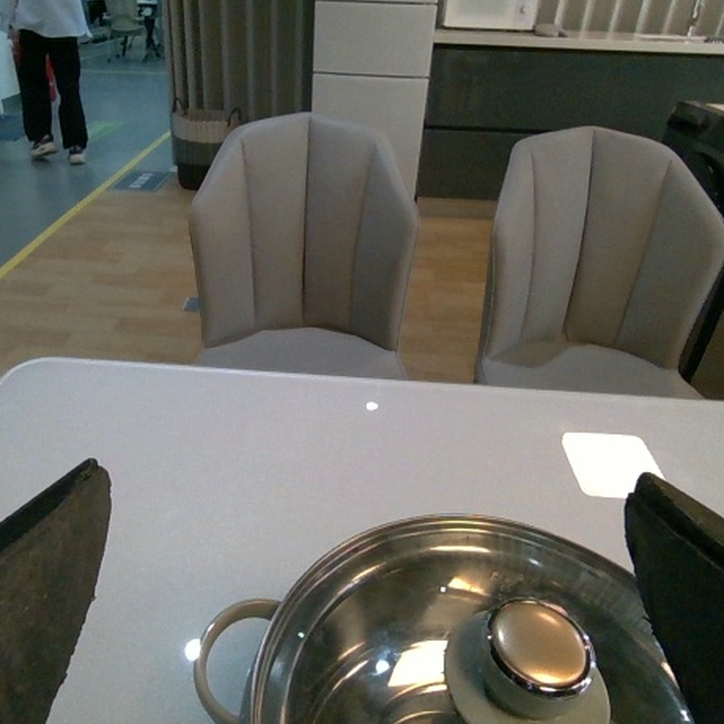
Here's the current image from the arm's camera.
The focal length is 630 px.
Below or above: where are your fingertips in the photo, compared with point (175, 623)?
In the photo, the fingertips are above point (175, 623).
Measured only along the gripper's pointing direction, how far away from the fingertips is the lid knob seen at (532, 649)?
I'd say 9.1 centimeters.
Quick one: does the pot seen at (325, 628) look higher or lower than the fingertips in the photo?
In the photo, the pot seen at (325, 628) appears lower than the fingertips.
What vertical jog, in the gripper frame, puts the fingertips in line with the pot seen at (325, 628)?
The gripper's vertical error to the pot seen at (325, 628), expressed in its own frame, is 24.2 centimeters down.
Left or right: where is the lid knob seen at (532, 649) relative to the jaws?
Right for the lid knob seen at (532, 649).
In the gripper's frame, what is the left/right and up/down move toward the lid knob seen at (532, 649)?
The gripper should go 8.8 centimeters to the right and 17.4 centimeters down.
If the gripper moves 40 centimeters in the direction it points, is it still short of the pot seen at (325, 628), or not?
no
